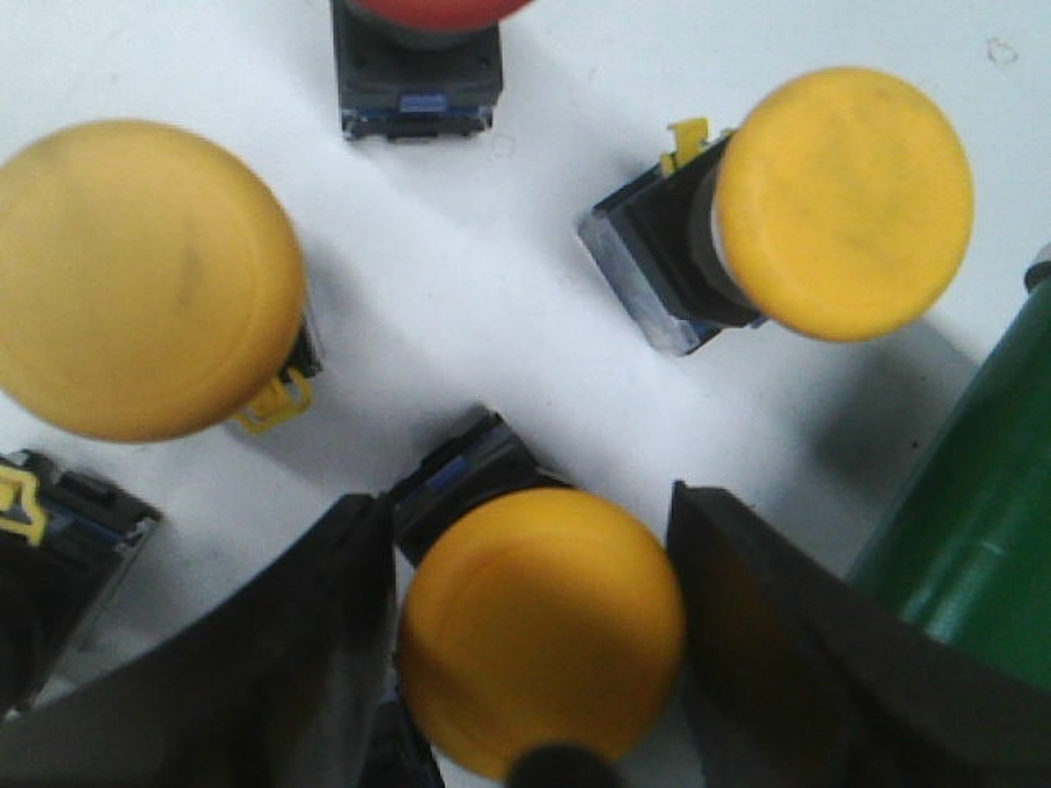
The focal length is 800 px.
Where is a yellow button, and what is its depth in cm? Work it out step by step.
Position in the image: (155, 288)
Opposite edges: (152, 123), (152, 439)
Apparent size = 439 - 123 = 316 px
Physical size ≈ 3.7 cm
Distance from the camera = focal length · physical size / apparent size = 800 · 3.7 / 316 = 9.4 cm
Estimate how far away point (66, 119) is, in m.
0.161
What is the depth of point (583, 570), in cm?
10.4
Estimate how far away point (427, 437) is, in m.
0.176
